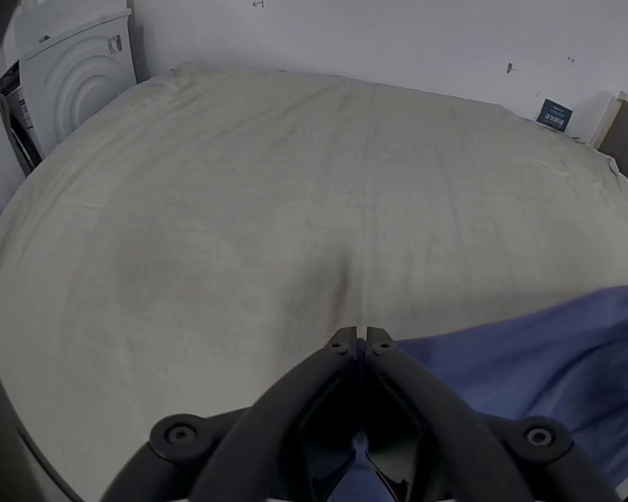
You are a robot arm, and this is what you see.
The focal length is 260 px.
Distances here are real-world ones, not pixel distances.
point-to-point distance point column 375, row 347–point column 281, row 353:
0.16 meters
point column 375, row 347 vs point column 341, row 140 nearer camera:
point column 375, row 347
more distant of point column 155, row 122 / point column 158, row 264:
point column 155, row 122
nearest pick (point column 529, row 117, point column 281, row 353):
point column 281, row 353
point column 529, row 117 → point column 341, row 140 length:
0.93 meters
